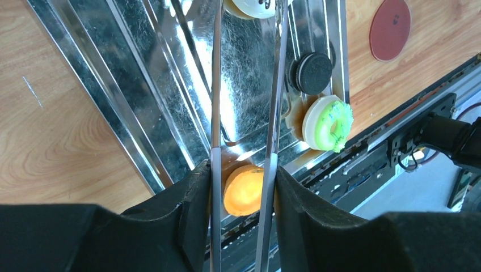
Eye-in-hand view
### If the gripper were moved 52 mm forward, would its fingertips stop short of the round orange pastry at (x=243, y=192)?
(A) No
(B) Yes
(A)

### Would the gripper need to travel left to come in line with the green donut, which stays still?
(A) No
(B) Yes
(A)

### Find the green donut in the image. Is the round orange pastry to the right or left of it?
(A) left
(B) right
(A)

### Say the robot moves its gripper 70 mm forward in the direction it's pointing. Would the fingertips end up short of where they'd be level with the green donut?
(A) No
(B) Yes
(B)

